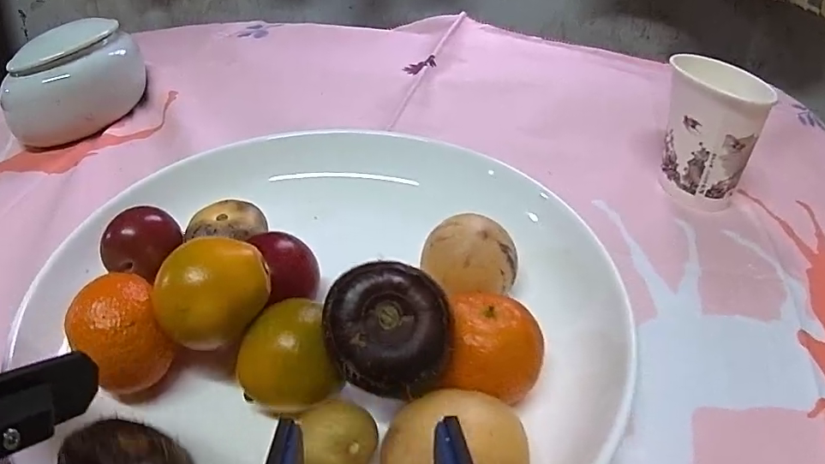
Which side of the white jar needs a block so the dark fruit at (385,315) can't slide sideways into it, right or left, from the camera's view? right
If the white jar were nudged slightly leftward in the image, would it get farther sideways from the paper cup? yes
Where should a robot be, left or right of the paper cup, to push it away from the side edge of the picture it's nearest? right
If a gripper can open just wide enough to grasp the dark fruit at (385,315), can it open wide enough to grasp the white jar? no
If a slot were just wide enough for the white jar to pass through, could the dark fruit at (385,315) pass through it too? yes
